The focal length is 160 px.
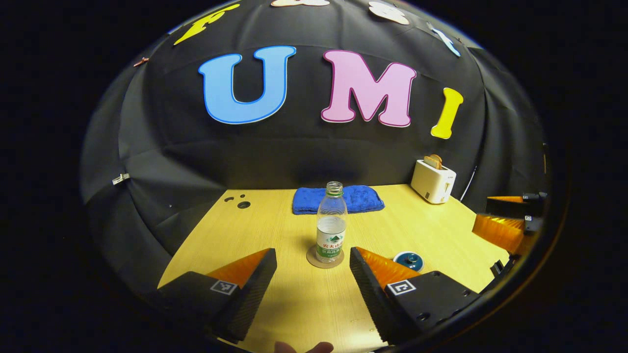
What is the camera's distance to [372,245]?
1.259 ft

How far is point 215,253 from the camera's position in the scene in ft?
1.089

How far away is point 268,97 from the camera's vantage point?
419 millimetres

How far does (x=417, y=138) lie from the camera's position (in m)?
0.547

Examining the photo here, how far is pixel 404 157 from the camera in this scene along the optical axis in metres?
0.601

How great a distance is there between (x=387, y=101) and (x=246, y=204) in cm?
69.6

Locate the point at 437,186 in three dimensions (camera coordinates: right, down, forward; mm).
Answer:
(523, 31, 509)

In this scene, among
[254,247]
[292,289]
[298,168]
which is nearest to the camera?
[292,289]

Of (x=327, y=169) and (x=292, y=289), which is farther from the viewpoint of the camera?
(x=327, y=169)

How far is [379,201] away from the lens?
54.4 cm

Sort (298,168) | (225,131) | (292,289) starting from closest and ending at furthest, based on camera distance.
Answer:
(292,289) < (225,131) < (298,168)

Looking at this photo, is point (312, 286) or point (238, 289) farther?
point (312, 286)

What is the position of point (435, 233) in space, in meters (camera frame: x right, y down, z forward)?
(0.417, 0.206, 0.388)

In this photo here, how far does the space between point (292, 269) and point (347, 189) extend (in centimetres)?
42.7

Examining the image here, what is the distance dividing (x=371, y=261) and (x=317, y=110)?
0.498 meters

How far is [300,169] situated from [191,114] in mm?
507

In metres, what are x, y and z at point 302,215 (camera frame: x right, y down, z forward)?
(-0.036, 0.139, 0.521)

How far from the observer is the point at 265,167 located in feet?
1.928

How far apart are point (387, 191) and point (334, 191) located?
19.70 inches

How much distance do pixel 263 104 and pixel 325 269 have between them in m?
0.562

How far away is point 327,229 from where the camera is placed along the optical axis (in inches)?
11.20

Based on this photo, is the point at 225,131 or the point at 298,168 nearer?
the point at 225,131

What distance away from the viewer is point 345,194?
608mm
